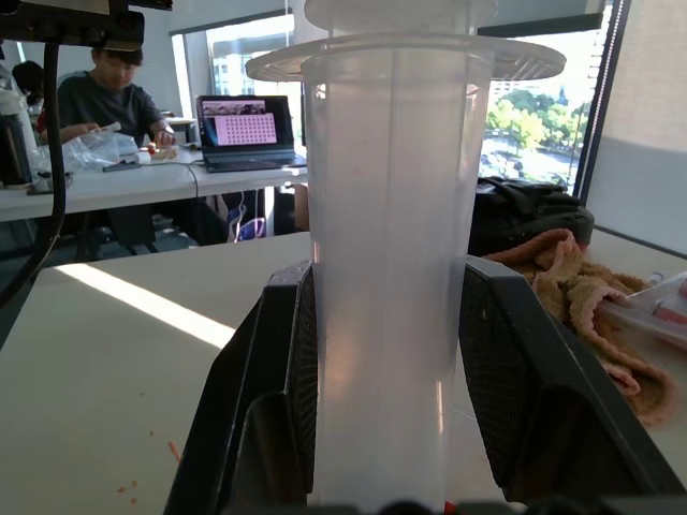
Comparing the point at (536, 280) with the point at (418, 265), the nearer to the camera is the point at (418, 265).
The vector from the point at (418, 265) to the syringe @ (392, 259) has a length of 0.5cm.
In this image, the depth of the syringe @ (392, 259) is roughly 8.3cm.
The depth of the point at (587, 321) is 35.0cm.
